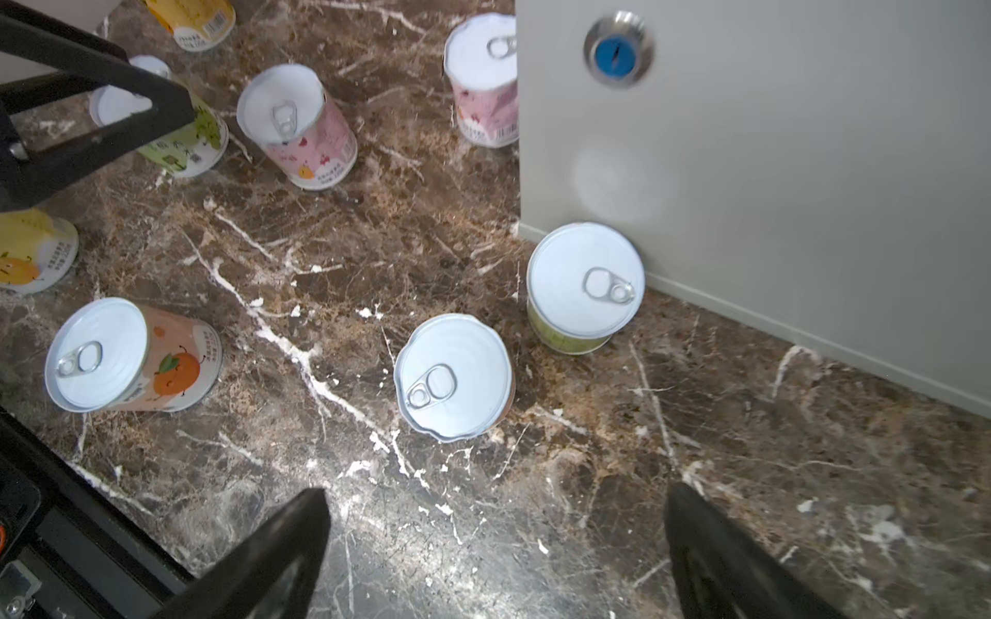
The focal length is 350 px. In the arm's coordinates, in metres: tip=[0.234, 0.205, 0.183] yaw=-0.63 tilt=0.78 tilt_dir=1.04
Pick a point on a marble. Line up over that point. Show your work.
Marble: pixel (514, 523)
Going straight down, the gripper lands at: (514, 452)
Error right in the image ≈ -0.002 m
Error up in the image ≈ -0.043 m
Image right, in the arm's axes = (cos(yaw), sin(yaw)) = (cos(-0.63), sin(-0.63)) = (0.808, -0.589)
Image up, in the arm's axes = (-sin(yaw), cos(yaw)) = (0.589, 0.808)
Move = error right × image right + error up × image up = -0.002 × (0.808, -0.589) + (-0.043) × (0.589, 0.808) = (-0.027, -0.034) m
Target = tip + move = (0.234, 0.205) + (-0.027, -0.034) = (0.207, 0.171) m
Distance to move = √((-0.027)² + (-0.034)²) = 0.043 m
Already lined up (within 0.02 m)? 0.043 ≥ 0.02, so no
